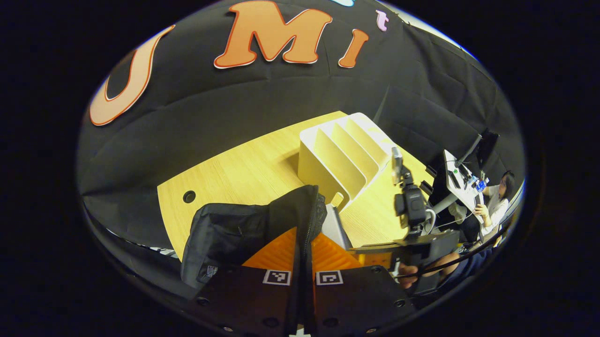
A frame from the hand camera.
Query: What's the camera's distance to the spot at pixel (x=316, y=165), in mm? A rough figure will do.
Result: about 404 mm
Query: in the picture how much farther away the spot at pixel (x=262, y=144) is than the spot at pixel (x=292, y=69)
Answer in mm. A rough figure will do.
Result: about 225 mm
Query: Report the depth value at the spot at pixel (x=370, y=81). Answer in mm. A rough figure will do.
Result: about 655 mm
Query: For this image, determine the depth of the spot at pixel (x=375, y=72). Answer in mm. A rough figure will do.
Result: about 588 mm
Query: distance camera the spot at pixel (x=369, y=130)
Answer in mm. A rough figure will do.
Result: about 497 mm
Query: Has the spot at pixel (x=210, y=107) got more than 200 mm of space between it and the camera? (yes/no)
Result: yes
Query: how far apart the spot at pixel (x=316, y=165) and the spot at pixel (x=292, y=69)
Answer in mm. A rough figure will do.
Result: about 398 mm
